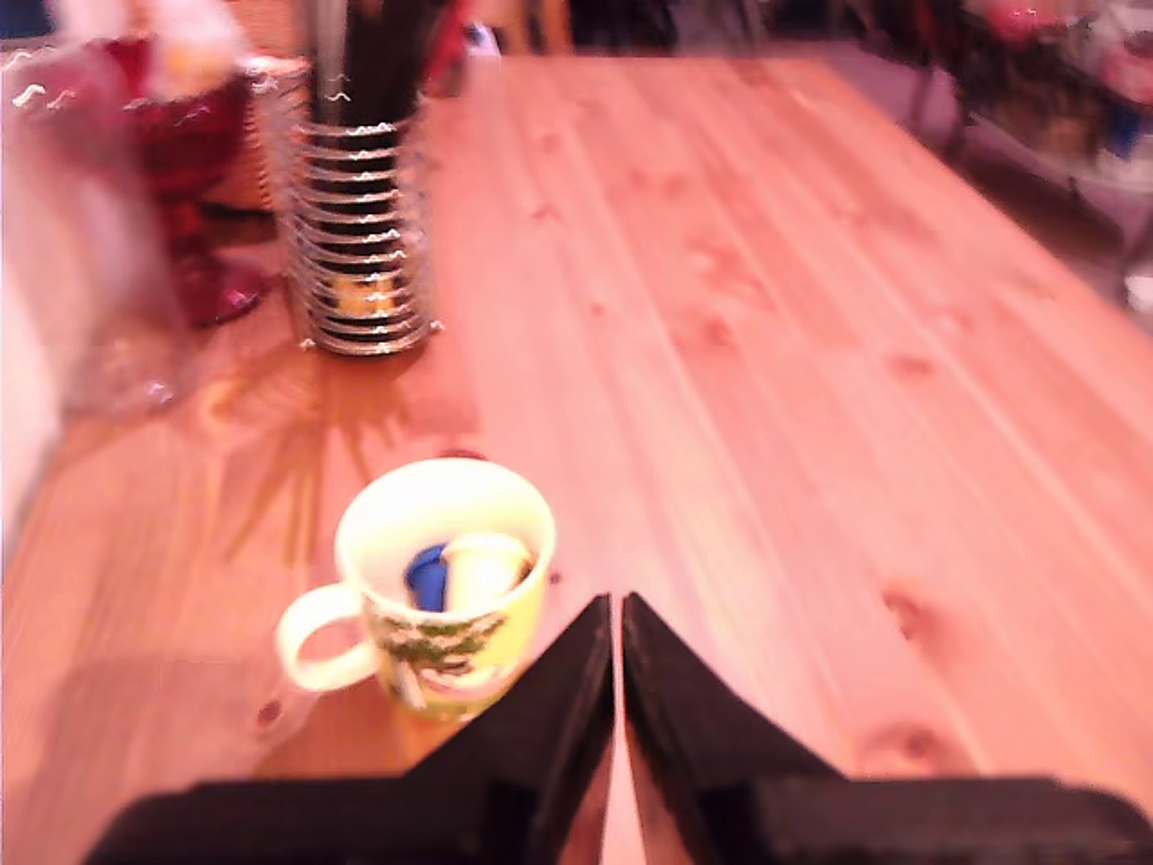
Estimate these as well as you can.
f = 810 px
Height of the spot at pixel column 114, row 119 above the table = 140 millimetres
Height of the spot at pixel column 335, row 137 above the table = 143 millimetres
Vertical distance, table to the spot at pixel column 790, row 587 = 0 millimetres
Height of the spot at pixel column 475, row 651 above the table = 56 millimetres
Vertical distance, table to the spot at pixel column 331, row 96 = 162 millimetres
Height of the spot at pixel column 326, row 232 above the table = 90 millimetres
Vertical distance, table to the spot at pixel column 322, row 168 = 126 millimetres
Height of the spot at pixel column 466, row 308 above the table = 0 millimetres
